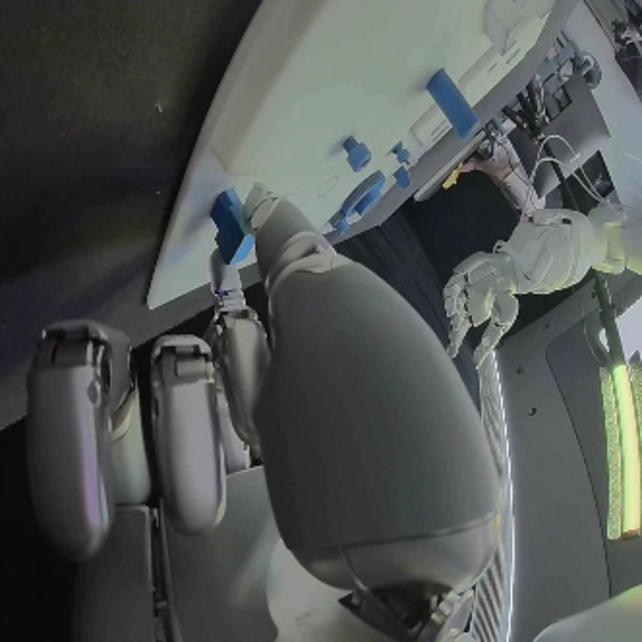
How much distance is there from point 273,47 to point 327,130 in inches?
2.09

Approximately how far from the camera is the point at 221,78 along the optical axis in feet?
0.23

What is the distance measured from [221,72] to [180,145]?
0.091ft

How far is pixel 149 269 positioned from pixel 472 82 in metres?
0.30

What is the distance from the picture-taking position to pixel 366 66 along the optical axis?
0.08 m

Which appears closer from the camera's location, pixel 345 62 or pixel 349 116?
pixel 345 62

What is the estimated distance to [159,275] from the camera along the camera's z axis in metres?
0.13

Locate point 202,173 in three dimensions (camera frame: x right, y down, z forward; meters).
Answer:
(-0.048, -0.049, 0.094)

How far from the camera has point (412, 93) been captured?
13.0 cm

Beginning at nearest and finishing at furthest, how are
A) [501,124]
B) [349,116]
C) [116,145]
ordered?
[116,145]
[349,116]
[501,124]

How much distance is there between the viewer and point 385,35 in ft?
0.24

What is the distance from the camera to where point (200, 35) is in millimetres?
52

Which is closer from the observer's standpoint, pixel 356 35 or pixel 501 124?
pixel 356 35

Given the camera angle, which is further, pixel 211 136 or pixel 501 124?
pixel 501 124

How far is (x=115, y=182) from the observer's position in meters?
0.07

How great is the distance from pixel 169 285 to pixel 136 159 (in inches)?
3.70

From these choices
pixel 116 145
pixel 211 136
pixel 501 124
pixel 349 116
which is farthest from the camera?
pixel 501 124

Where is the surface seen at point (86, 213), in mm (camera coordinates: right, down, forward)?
(-83, -31, 66)

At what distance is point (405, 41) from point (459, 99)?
64 mm

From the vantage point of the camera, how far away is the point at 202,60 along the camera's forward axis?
0.06 metres

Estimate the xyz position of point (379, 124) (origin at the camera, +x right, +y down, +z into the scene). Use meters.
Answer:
(0.039, -0.097, 0.143)

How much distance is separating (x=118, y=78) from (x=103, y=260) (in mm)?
71

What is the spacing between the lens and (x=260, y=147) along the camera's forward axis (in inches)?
3.38
